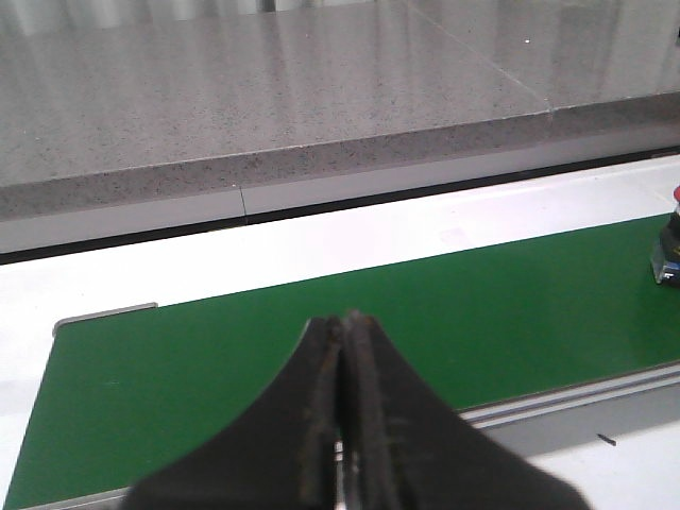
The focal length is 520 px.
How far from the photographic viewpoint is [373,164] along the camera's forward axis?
620 millimetres

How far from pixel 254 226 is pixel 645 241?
0.409 metres

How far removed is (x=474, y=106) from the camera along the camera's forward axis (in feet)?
2.104

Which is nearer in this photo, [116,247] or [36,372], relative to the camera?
[36,372]

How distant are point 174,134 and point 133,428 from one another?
38.6 cm

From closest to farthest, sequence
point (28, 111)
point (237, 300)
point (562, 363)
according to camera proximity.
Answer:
1. point (562, 363)
2. point (237, 300)
3. point (28, 111)

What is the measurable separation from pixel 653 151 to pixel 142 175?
63.9 centimetres

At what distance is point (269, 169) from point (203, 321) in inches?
9.34

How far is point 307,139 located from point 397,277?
0.772ft

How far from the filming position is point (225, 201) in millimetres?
620

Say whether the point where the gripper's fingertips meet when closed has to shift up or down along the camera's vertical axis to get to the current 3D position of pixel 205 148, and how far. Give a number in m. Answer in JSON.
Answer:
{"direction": "up", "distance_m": 0.130}

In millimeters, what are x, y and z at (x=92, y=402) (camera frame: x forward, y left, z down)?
(357, 168, 114)

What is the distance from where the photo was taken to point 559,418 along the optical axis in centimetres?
40.1

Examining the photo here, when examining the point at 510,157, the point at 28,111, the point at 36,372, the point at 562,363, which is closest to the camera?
the point at 562,363

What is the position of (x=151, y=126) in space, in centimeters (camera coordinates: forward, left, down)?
(65.0, 23.4, -13.1)

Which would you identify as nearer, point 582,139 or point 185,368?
point 185,368

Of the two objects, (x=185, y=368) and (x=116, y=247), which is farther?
(x=116, y=247)

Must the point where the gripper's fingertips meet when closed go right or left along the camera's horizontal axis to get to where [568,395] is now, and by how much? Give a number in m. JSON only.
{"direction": "right", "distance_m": 0.148}

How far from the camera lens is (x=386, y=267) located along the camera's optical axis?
1.475ft

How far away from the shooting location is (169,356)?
386 mm

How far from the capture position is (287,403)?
7.6 centimetres

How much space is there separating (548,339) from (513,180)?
1.126ft

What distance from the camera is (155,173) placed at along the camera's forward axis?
1.885 ft

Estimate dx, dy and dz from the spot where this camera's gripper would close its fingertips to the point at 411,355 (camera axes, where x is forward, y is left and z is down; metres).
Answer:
(0.255, -0.050, 0.053)

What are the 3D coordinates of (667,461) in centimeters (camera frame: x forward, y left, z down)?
(37.1, -23.0, 16.1)

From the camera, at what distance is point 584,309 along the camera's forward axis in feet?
1.303

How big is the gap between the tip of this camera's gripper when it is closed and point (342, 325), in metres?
0.017
